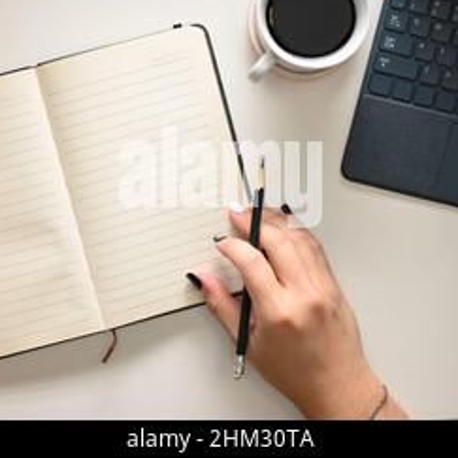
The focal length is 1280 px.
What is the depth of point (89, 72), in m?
0.967
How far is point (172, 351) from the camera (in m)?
0.982
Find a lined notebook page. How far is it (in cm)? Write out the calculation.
Location: (95, 164)
Opposite edges: (129, 44), (151, 315)
Apparent size = sqrt((151 - 129)^2 + (315 - 44)^2) = 272 px
Actual size: about 20.6 cm
Distance = focal length * actual size / apparent size = 1280 * 20.6 / 272 = 96.9 cm
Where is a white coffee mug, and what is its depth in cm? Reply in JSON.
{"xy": [287, 57], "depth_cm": 93.0}
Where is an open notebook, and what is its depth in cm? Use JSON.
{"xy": [66, 196], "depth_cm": 96.7}
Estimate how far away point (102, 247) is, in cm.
96.5
